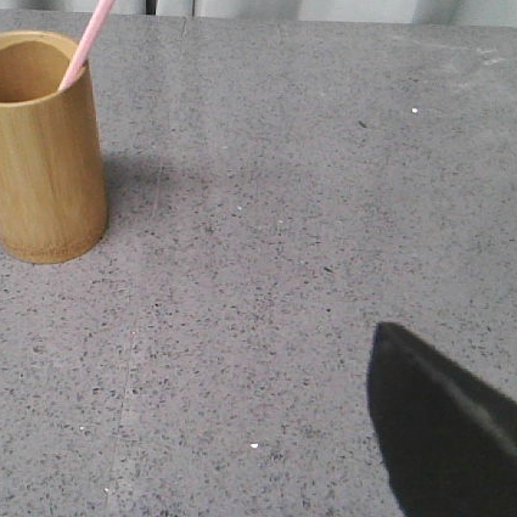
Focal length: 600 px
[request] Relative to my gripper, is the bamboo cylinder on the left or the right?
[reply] left
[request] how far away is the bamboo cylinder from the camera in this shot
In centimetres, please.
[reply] 31.9 centimeters
